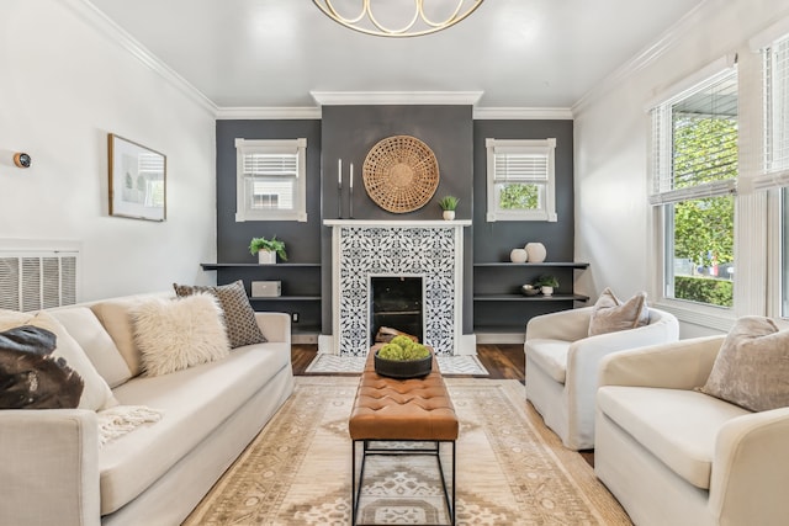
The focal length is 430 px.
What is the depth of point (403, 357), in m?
2.246
